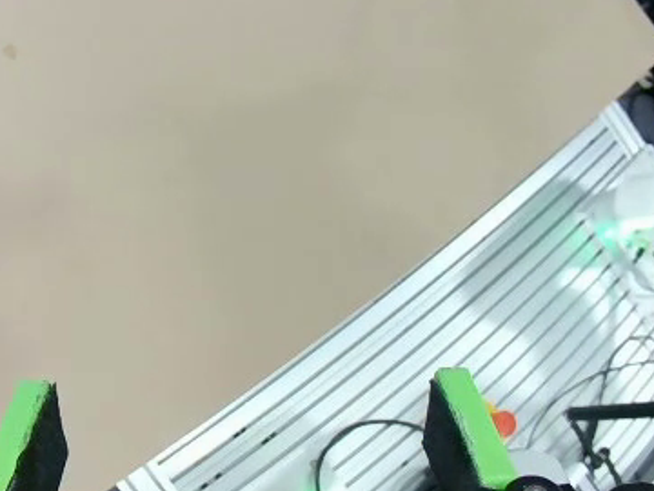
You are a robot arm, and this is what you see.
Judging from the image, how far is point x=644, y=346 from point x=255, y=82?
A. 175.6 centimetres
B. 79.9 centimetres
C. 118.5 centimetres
B

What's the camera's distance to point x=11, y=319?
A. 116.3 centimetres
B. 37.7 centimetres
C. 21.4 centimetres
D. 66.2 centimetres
D

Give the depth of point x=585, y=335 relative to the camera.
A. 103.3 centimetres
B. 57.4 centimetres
A

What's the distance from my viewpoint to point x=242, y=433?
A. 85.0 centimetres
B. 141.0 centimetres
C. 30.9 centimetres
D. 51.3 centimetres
A

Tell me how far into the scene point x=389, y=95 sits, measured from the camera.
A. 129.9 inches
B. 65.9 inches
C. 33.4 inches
C

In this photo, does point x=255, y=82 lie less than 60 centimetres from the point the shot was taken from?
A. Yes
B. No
B

